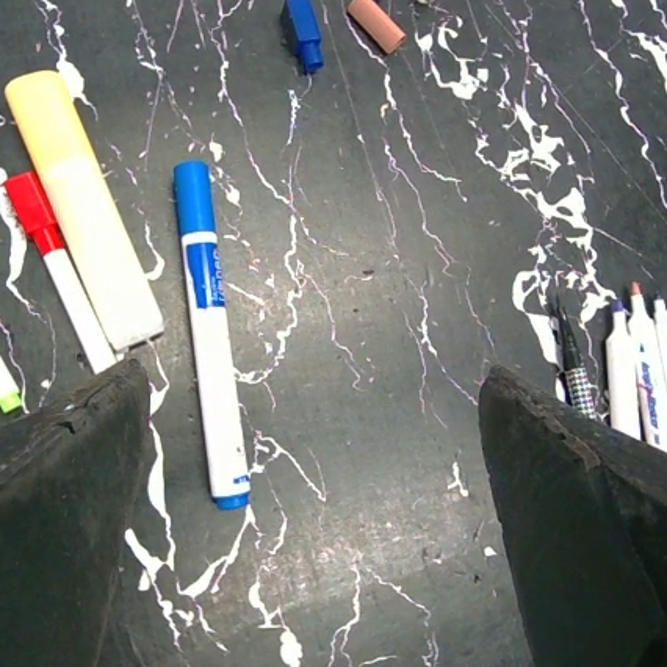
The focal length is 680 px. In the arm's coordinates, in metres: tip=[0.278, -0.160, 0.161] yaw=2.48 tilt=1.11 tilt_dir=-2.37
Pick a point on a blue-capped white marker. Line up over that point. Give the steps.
Blue-capped white marker: at (212, 354)
Where the gripper would land: (232, 409)
Offset right in the picture ≈ -0.009 m
Offset up in the picture ≈ 0.022 m
Picture right, in the arm's axes = (cos(yaw), sin(yaw)) = (cos(2.48), sin(2.48)) = (-0.789, 0.614)
Picture up, in the arm's axes = (-sin(yaw), cos(yaw)) = (-0.614, -0.789)
Move = offset right * picture right + offset up * picture up = -0.009 * (-0.789, 0.614) + 0.022 * (-0.614, -0.789) = (-0.006, -0.023) m
New position = tip + move = (0.278, -0.160) + (-0.006, -0.023) = (0.272, -0.183) m
Distance to move = sqrt((-0.006)^2 + (-0.023)^2) = 0.024 m
Lined up before moving (within 0.02 m)? 0.024 >= 0.02, so no
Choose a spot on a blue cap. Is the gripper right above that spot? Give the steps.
Blue cap: at (190, 173)
Where the gripper would land: (232, 409)
Offset right in the picture ≈ -0.021 m
Offset up in the picture ≈ 0.097 m
Picture right, in the arm's axes = (cos(yaw), sin(yaw)) = (cos(2.48), sin(2.48)) = (-0.789, 0.614)
Picture up, in the arm's axes = (-sin(yaw), cos(yaw)) = (-0.614, -0.789)
Move = offset right * picture right + offset up * picture up = -0.021 * (-0.789, 0.614) + 0.097 * (-0.614, -0.789) = (-0.043, -0.089) m
New position = tip + move = (0.278, -0.160) + (-0.043, -0.089) = (0.235, -0.249) m
Distance to move = sqrt((-0.043)^2 + (-0.089)^2) = 0.099 m
Lined up (within 0.02 m)? 0.099 >= 0.02, so no
